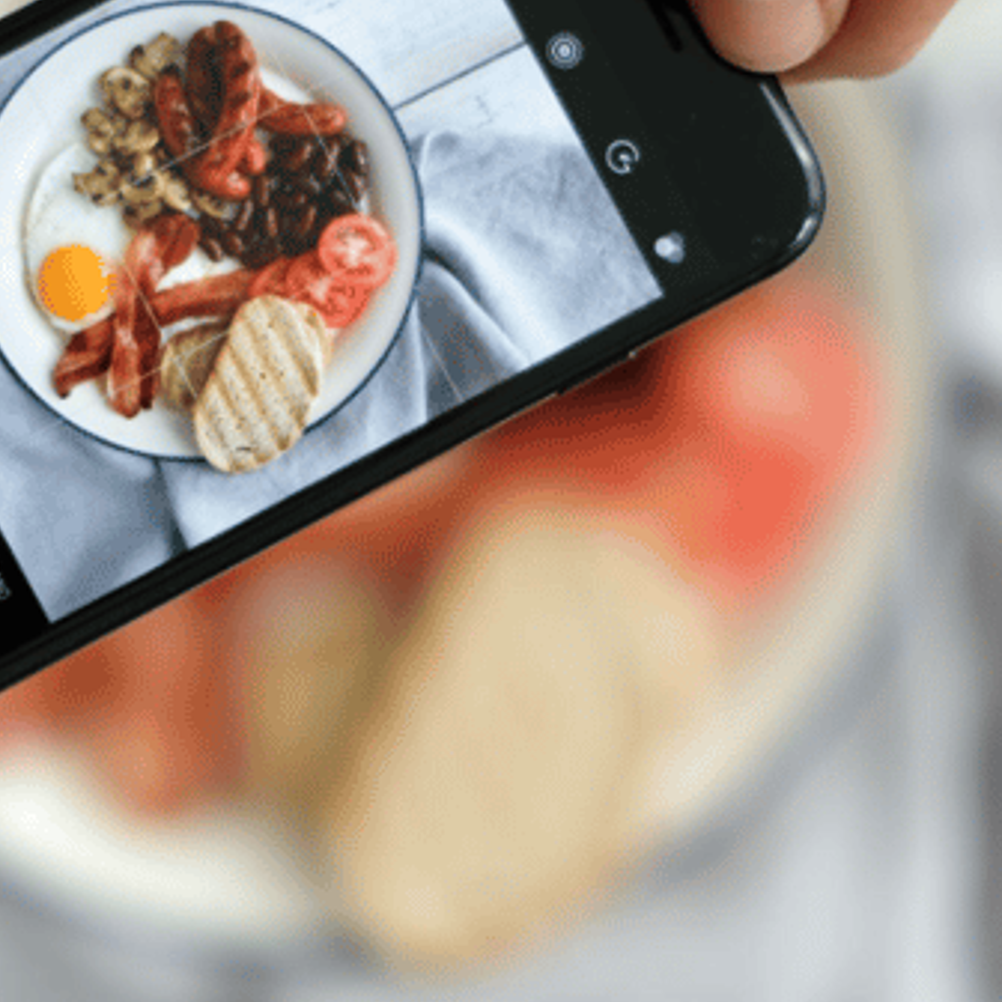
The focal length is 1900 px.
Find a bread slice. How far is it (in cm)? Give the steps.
Pixel: (514, 744)
Endpoints: (389, 958), (627, 541)
Apparent size = √((627 − 389)² + (958 − 541)²) = 480 px
True size ≈ 9.3 cm
Depth = focal length × true size ÷ apparent size = 1900 × 9.3 ÷ 480 = 36.8 cm
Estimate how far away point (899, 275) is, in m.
0.347
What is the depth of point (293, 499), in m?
0.278
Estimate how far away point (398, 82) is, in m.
0.282
